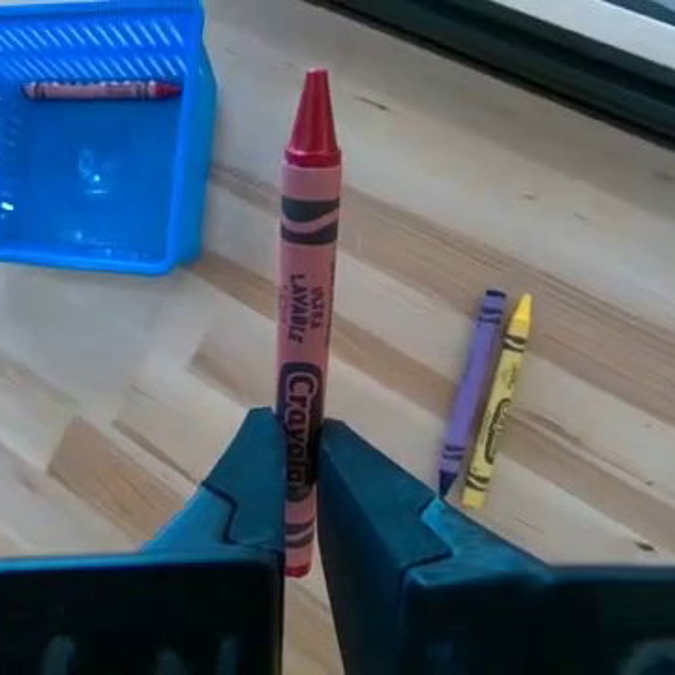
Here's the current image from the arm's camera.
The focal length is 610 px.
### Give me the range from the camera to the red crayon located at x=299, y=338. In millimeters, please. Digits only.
92

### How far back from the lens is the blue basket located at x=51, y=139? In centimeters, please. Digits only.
32.8

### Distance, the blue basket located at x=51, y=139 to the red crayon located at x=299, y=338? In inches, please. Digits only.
11.2

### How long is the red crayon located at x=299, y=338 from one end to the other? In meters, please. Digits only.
0.080

